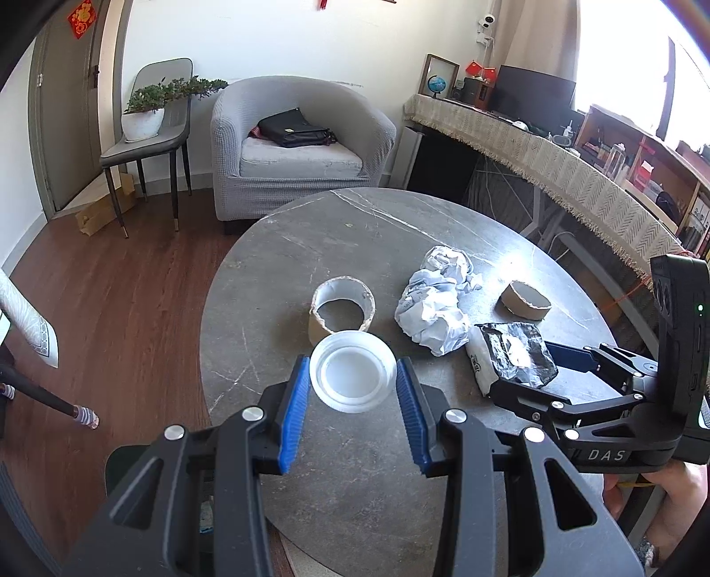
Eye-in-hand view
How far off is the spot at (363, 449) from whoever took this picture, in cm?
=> Looks like 13.1 cm.
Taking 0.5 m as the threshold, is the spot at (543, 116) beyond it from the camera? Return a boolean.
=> true
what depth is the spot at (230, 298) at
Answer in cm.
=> It's about 18.8 cm away.
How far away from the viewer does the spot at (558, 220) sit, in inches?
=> About 35.8 in.
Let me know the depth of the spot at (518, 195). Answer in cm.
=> Approximately 126.7 cm.
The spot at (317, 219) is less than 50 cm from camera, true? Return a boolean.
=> true
